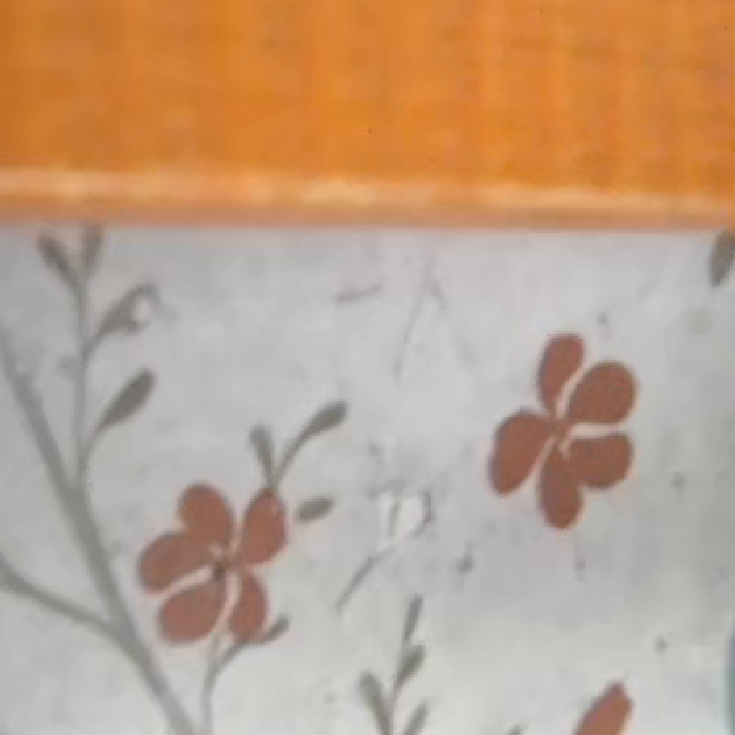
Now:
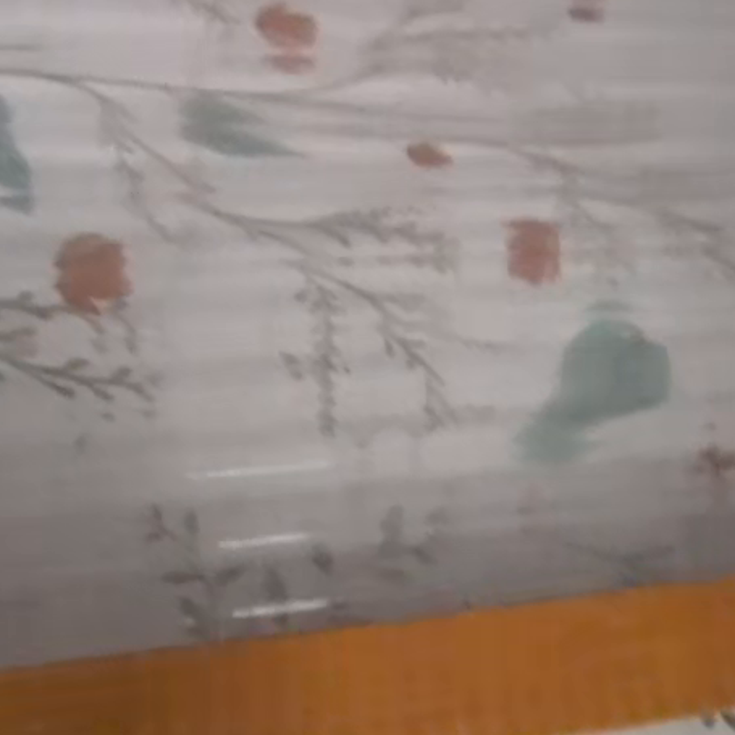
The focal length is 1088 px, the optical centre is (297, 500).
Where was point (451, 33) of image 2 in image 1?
out of view
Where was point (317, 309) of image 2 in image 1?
out of view
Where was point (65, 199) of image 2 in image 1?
out of view
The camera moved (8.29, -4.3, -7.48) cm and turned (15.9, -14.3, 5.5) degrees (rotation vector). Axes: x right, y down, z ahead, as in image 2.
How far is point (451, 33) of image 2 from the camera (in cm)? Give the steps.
Same point in image 1: out of view, so can't triangulate
Depth by eye ≈ 19.3 cm
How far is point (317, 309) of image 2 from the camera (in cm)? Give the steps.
Same point in image 1: out of view, so can't triangulate
Depth by eye ≈ 18.2 cm
